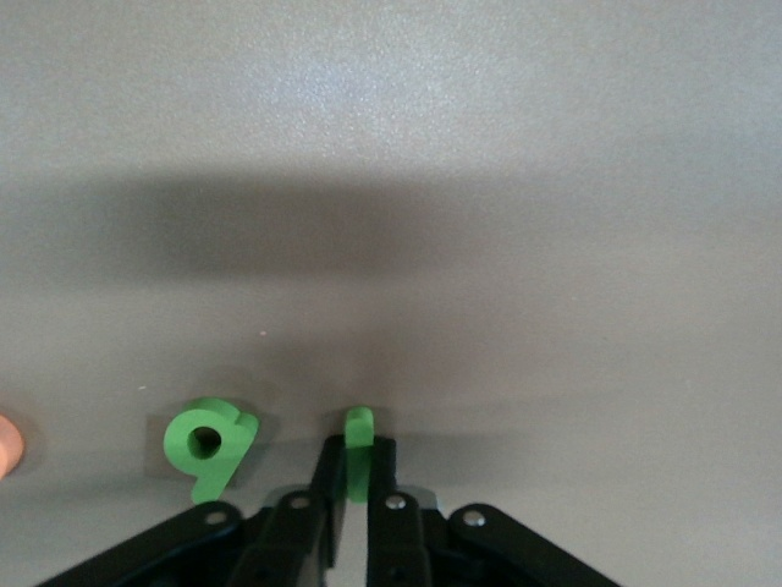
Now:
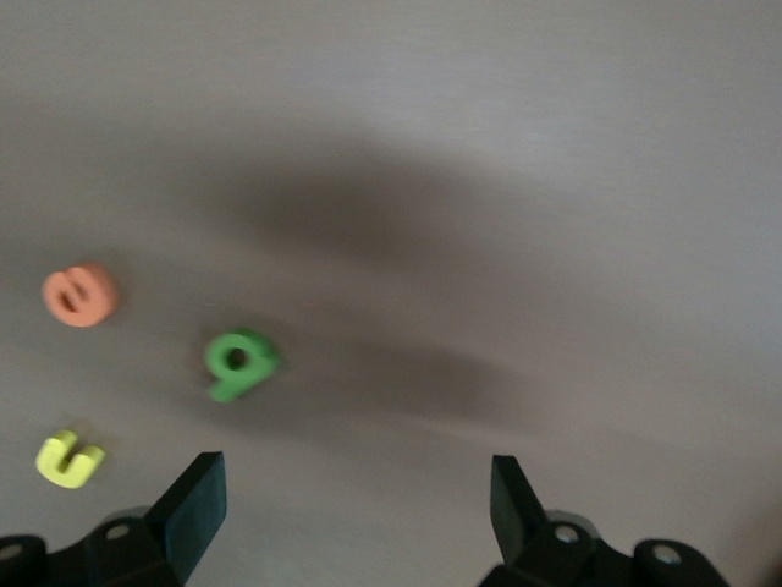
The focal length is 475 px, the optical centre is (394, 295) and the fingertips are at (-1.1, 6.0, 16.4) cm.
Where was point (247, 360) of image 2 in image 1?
[221, 437]
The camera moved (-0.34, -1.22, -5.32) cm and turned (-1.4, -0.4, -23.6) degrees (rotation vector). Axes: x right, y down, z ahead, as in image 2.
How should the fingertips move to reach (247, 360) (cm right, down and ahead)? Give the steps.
Same point in image 1: (221, 437)
Lens distortion: small
With the camera's turn undone = (221, 437) rotated by (1.4, 0.4, 23.6) degrees = (186, 345)
Disparity in x = 186 − 247 = -61 px
Pixels from centre = 186 − 394 = -208 px
Depth = (focal length × move right − pixels from centre × move ahead) ÷ disparity = (475 × (-0.34) − (-208) × (-5.32)) ÷ (-61) = (-161.5 − 1106.56) ÷ (-61) = -1268.06 ÷ (-61) = 20.8 cm
Right of the camera = (x − centre x) × depth ÷ focal length = (247 − 394) × 20.8 ÷ 475 = -6.4 cm
Down from the camera = (y − centre y) × depth ÷ focal length = (360 − 295) × 20.8 ÷ 475 = 2.8 cm
Offset = (right, down, depth) − fingertips = (-6.4, 2.8, 20.8) − (-1.1, 6.0, 16.4) = (-5.3, -3.2, 4.4) cm
Between the fingers? no
